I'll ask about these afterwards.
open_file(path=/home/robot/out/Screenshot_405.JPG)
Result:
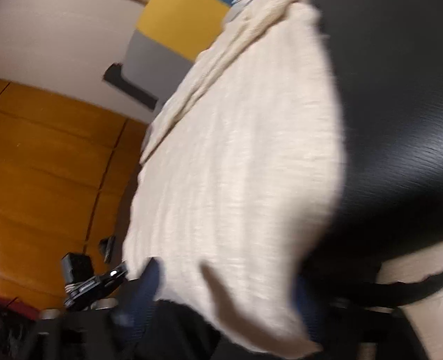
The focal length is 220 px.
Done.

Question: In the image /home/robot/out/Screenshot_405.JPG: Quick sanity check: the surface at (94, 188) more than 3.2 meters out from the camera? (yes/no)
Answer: No

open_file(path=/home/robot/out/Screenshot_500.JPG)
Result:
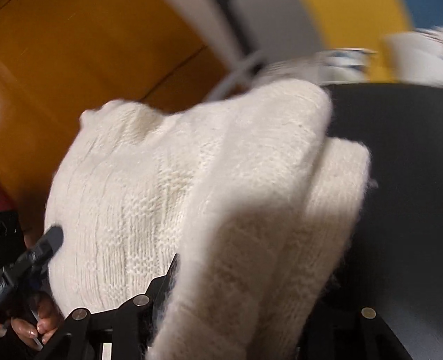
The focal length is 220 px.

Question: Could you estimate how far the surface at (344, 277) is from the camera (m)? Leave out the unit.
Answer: 0.15

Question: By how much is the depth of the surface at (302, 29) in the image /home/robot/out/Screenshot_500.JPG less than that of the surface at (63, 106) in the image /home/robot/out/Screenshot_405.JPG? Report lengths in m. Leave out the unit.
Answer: 0.69

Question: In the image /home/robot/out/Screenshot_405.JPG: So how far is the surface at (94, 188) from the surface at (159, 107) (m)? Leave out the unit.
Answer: 0.71

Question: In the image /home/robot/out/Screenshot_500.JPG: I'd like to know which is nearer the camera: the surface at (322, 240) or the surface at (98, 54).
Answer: surface at (322, 240)

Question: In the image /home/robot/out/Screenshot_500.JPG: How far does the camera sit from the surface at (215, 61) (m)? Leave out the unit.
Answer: 1.47

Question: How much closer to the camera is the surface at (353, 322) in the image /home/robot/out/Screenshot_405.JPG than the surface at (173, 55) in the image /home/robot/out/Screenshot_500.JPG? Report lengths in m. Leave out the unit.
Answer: 1.19

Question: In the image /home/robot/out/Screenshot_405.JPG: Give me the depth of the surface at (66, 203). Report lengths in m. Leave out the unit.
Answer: 1.14

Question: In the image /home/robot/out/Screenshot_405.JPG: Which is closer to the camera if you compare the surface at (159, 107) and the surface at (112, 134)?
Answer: surface at (159, 107)

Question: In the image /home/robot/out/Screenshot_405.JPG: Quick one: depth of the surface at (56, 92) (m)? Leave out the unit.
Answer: 1.36

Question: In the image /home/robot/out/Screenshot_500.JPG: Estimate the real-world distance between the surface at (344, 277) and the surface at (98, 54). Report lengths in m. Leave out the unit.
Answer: 1.41

